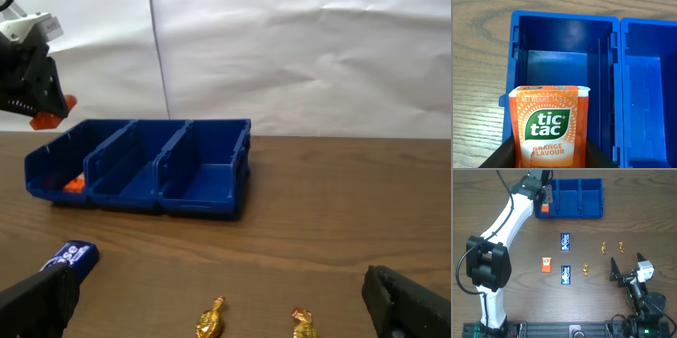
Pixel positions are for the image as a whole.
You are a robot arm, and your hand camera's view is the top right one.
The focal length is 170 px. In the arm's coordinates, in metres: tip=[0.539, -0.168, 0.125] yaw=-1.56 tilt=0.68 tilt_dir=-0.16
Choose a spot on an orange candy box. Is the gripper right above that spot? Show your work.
Orange candy box: pixel (550, 115)
Spot straight below the gripper: (547, 147)
Offset right in the picture: about -0.001 m
Offset up in the picture: about 0.017 m
Picture right, in the arm's axes = (cos(yaw), sin(yaw)) = (cos(-1.56), sin(-1.56)) = (0.011, -1.000)
Picture up, in the arm's axes = (-sin(yaw), cos(yaw)) = (1.000, 0.011)
Move = offset right * picture right + offset up * picture up = -0.001 * (0.011, -1.000) + 0.017 * (1.000, 0.011) = (0.017, 0.001) m
New position = tip + move = (0.539, -0.168) + (0.017, 0.001) = (0.556, -0.167) m
Distance to move = sqrt(0.017^2 + 0.001^2) = 0.017 m
Lined up (within 0.02 m)? 0.017 < 0.02, so yes
